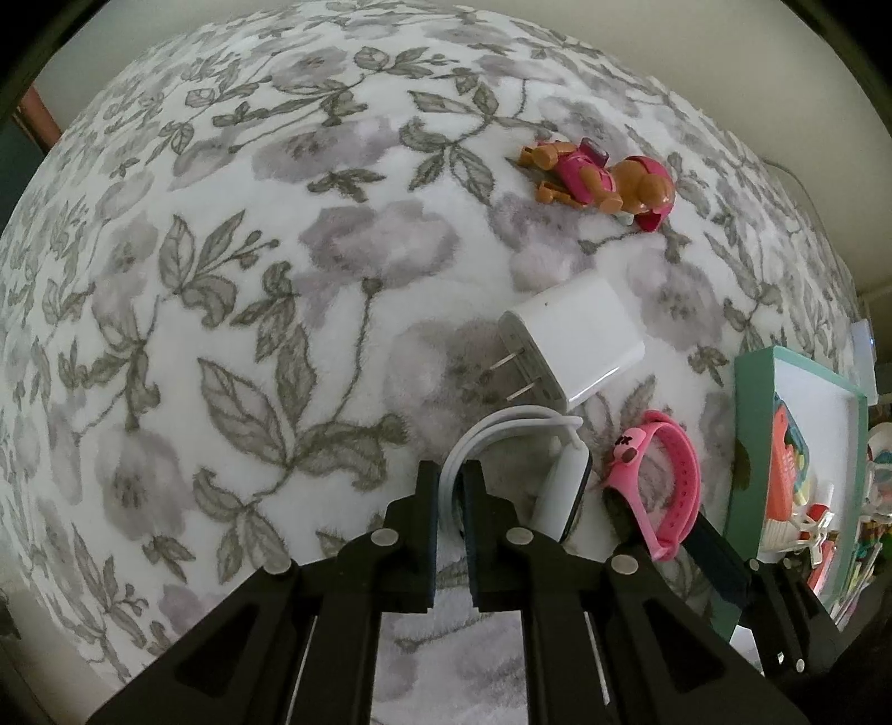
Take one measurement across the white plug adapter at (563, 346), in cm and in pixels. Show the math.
Physical size ≈ 3.9 cm
Opposite edges: (534, 296), (591, 395)
Size in the image = √((591 − 534)² + (395 − 296)²) = 114 px
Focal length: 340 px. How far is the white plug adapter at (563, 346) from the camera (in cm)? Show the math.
Distance from the camera = focal length × physical size ÷ size in the image = 340 × 3.9 ÷ 114 = 11.6 cm
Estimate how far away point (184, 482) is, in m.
0.113
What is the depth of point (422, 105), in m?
0.154
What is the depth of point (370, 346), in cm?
13.1
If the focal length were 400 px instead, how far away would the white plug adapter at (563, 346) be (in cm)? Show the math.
Distance from the camera = focal length × physical size ÷ size in the image = 400 × 3.9 ÷ 114 = 13.7 cm
